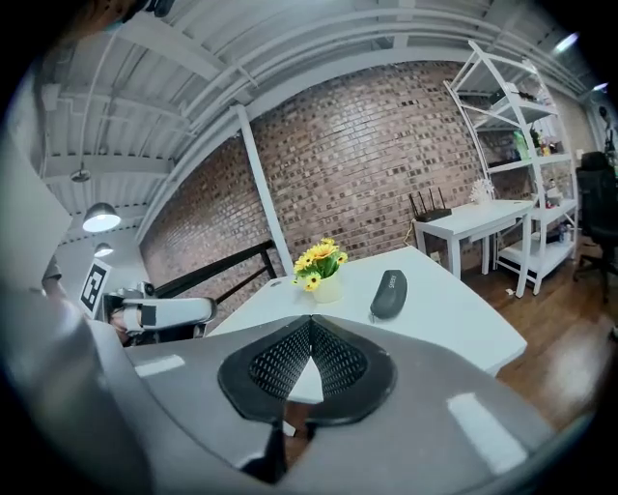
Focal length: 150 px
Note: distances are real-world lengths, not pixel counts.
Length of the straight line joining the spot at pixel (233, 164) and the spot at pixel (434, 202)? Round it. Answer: ~2.1m.
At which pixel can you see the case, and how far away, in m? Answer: (390, 294), 0.3m
